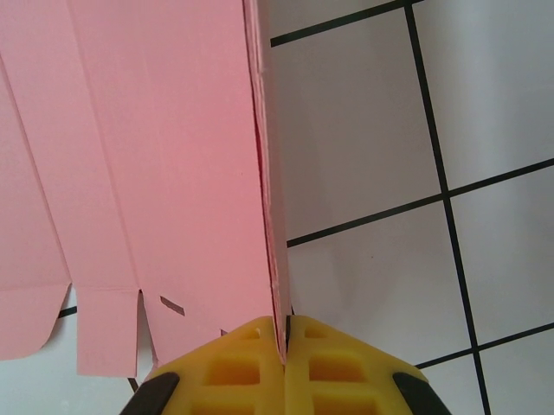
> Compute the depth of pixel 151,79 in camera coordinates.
109 millimeters
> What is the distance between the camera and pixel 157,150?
117 millimeters
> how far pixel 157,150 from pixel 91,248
69 millimeters
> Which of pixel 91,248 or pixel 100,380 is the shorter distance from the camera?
pixel 91,248
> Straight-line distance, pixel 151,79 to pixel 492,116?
168 millimeters
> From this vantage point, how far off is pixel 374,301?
196 millimeters
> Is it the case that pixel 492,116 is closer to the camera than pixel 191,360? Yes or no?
no
